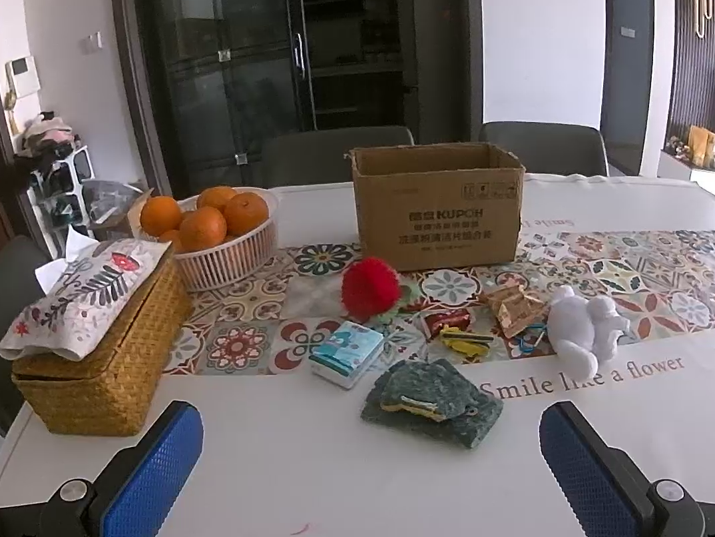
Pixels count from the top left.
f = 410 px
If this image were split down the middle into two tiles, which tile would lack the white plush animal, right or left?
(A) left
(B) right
(A)
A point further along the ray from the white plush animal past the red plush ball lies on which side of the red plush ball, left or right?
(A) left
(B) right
(A)
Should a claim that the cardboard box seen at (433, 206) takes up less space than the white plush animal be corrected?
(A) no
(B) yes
(B)
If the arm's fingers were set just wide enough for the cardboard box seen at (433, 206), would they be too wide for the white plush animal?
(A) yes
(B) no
(A)
